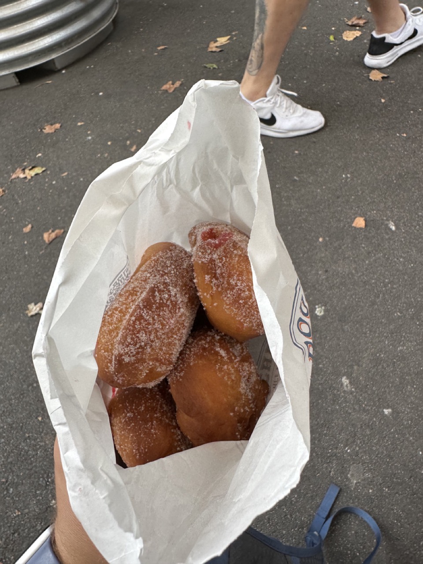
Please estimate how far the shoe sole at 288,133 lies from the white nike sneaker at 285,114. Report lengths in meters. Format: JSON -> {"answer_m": 0.06}
